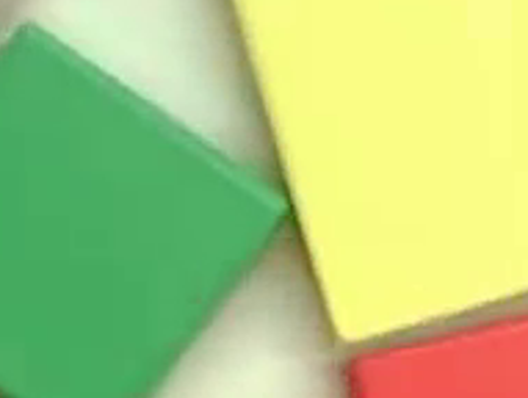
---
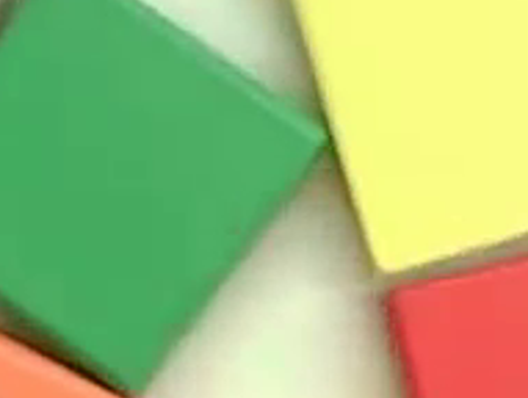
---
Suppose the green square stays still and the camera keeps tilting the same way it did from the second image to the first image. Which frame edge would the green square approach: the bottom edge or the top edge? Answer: The bottom edge
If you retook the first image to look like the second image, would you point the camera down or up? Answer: Down
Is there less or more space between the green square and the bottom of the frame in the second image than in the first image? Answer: More
